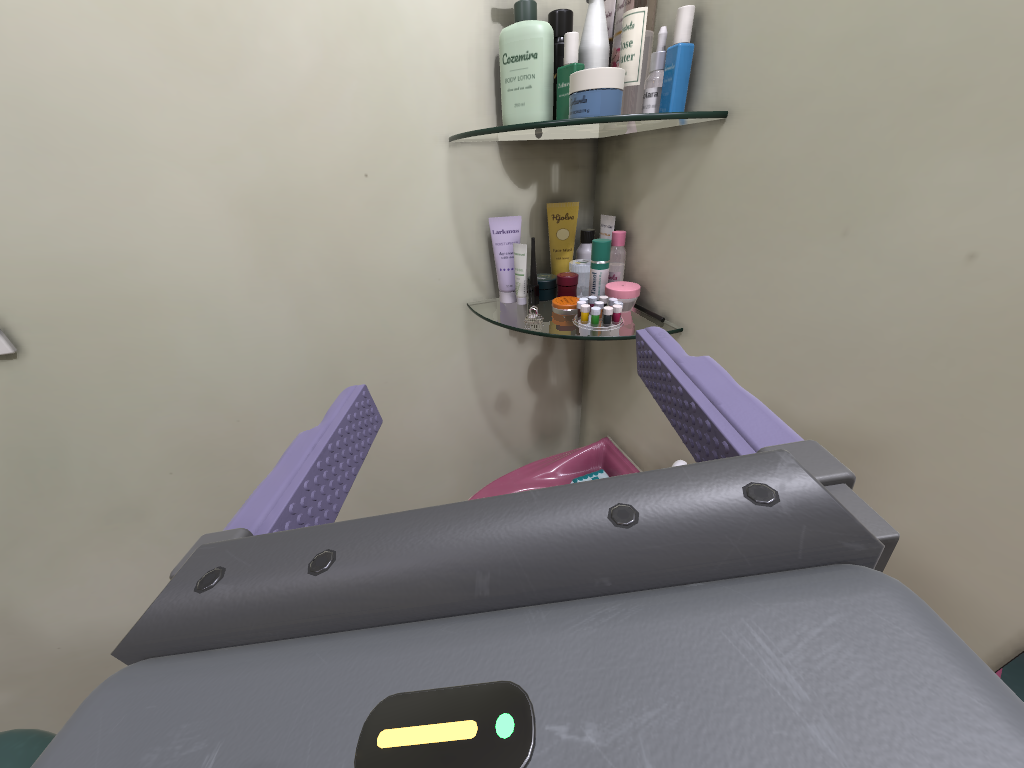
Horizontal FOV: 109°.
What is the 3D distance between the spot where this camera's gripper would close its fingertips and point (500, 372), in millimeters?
584

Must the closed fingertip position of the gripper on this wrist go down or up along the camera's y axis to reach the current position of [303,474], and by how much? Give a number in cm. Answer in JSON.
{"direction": "down", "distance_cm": 2.9}

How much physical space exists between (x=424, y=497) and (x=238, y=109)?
70.9 centimetres

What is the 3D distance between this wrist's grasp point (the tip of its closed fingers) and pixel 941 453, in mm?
365

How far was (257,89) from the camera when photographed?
433 millimetres

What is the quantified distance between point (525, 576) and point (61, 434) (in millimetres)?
805

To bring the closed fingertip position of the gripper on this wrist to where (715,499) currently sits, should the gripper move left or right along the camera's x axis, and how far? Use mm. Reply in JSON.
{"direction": "right", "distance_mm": 36}

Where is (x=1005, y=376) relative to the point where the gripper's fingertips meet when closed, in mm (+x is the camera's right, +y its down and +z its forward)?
(335, -3, 92)

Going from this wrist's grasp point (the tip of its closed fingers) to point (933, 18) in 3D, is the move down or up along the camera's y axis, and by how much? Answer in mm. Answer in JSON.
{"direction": "up", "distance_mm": 239}

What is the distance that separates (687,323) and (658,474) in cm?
49.4

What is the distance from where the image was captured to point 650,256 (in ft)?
1.76

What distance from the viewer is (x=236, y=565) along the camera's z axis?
0.07 m

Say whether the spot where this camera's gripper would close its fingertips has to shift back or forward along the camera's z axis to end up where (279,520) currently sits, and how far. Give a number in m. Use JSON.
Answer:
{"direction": "back", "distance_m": 0.059}

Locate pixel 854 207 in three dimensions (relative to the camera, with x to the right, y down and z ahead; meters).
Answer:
(0.282, -0.145, 0.301)

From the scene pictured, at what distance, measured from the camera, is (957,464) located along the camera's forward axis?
0.28 m

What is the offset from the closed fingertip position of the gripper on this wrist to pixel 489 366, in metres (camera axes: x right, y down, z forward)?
(-0.040, -0.032, 0.568)

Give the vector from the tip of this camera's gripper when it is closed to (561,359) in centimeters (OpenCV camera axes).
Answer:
(10.9, -4.9, 62.1)

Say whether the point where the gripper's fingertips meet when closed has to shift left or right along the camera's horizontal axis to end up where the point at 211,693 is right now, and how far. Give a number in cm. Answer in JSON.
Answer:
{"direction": "left", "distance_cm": 3.4}

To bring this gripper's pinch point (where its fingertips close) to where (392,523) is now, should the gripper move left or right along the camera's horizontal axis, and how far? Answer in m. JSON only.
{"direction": "left", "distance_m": 0.017}

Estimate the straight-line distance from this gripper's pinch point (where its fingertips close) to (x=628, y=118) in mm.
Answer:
365
